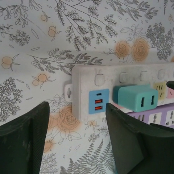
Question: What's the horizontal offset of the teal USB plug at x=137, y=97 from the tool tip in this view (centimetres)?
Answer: right 7.1

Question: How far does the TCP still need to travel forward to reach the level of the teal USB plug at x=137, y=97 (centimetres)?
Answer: 1.8

